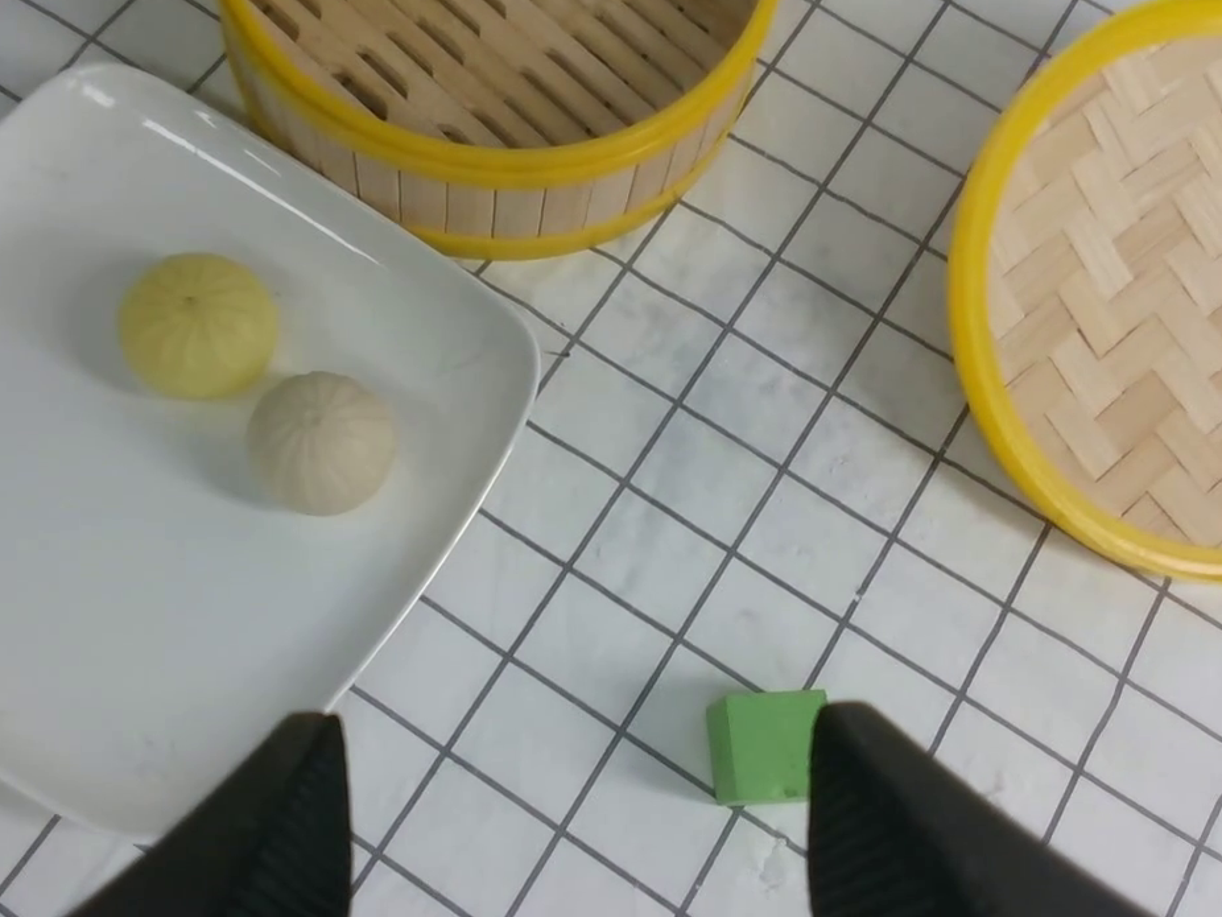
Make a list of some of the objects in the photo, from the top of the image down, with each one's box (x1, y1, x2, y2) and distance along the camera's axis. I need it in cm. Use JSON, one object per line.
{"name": "yellow ball", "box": [117, 253, 277, 398], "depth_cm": 42.1}
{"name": "beige ball", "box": [247, 372, 397, 516], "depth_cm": 40.9}
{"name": "green block", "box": [706, 690, 826, 806], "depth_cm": 38.9}

